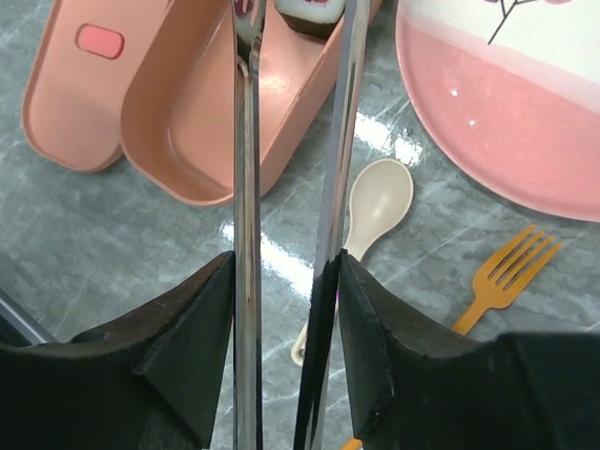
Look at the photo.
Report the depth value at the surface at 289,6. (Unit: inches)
Approx. 8.9 inches
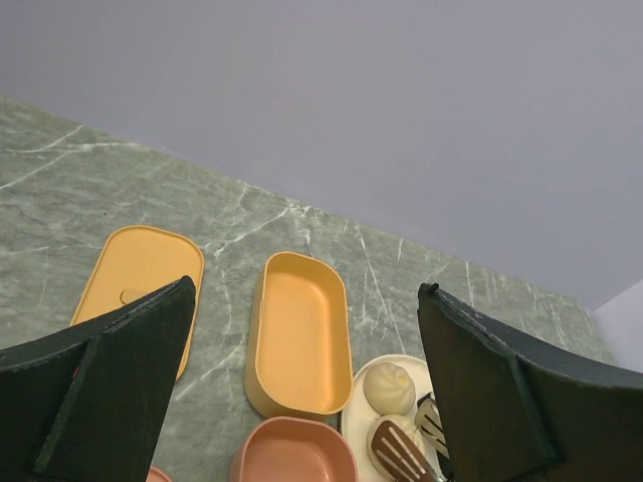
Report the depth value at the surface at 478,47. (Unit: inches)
Approx. 19.0 inches
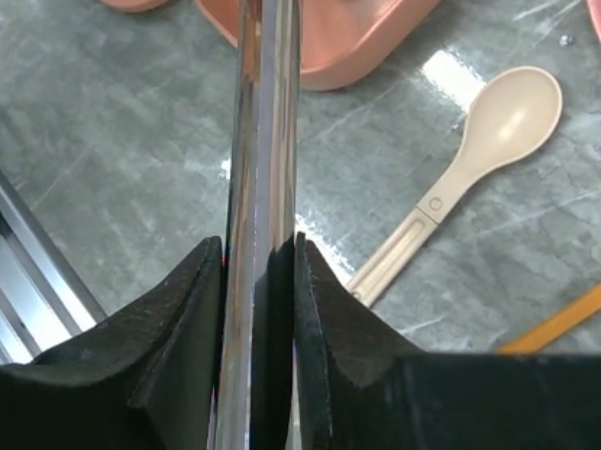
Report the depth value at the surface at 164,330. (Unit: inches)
Approx. 3.5 inches
